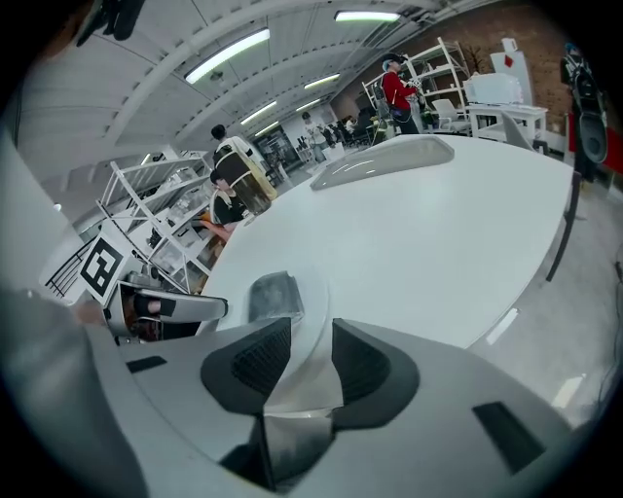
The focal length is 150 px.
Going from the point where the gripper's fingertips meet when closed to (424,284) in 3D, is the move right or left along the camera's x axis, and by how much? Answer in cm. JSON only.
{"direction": "right", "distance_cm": 10.1}

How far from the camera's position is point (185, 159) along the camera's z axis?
1.74 meters

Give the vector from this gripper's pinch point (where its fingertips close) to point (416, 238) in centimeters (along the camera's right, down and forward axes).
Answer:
(11.8, -6.2, 2.9)

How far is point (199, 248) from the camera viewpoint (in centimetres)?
149.2

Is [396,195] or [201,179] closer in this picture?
[396,195]

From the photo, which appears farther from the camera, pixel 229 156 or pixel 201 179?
pixel 201 179

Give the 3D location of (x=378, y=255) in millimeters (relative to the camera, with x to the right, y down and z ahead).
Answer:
(71, 9, 146)

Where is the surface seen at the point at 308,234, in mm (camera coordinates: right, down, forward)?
(-4, -20, 243)

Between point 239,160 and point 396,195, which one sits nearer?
point 396,195

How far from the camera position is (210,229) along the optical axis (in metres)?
1.59

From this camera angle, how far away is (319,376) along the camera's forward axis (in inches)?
3.53

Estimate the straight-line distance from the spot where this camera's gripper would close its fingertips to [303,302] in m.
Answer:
0.04

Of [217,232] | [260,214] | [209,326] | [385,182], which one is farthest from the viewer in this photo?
[217,232]

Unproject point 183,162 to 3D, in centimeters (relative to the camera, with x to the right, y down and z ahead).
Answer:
(-206.7, -137.3, 175.0)

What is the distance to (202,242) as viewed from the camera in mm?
1606

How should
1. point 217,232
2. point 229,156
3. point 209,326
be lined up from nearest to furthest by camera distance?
point 209,326 < point 229,156 < point 217,232

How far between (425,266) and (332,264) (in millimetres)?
97

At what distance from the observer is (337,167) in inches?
17.40

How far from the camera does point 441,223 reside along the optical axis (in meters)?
0.13

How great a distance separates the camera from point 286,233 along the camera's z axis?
0.939 feet

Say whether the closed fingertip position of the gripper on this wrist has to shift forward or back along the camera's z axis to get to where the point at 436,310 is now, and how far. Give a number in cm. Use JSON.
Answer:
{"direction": "back", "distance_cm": 2.3}

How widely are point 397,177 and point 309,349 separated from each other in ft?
0.99

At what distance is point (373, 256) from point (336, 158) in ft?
9.14

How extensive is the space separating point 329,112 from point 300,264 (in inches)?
284.32

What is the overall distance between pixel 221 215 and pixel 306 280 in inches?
59.03

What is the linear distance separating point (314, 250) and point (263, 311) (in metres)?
0.10

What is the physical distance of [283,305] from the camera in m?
0.13
